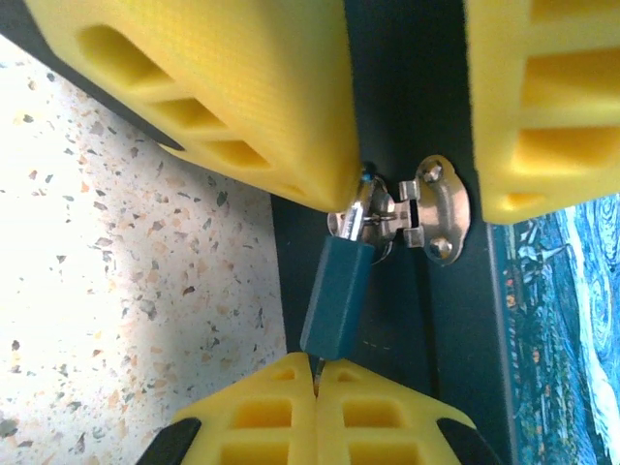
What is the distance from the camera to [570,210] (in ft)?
0.340

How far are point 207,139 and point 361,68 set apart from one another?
4.7 cm

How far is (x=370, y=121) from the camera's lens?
90 millimetres

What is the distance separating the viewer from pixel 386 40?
0.085m

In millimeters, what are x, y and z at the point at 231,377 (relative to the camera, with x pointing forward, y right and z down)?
(115, -25, 43)

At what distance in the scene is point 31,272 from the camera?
8.5cm

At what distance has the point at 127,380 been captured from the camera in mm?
96

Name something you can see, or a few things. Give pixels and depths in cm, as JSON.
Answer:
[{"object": "small dark teal padlock", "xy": [339, 291], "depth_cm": 7.9}, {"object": "metal hasp", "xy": [438, 208], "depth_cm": 7.6}, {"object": "key", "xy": [315, 359], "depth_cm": 8.6}]

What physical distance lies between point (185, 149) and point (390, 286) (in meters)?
0.054

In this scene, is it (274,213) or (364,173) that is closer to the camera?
(364,173)

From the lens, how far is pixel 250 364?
120 millimetres

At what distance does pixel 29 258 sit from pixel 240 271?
0.055 m

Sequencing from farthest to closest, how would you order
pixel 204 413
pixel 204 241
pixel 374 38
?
pixel 204 241, pixel 374 38, pixel 204 413

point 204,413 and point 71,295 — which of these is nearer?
point 204,413

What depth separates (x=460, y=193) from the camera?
7.2 cm

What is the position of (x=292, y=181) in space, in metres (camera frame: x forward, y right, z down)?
(0.070, -0.004, -0.010)

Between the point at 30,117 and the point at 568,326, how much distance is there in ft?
0.466

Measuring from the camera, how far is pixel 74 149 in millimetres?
92
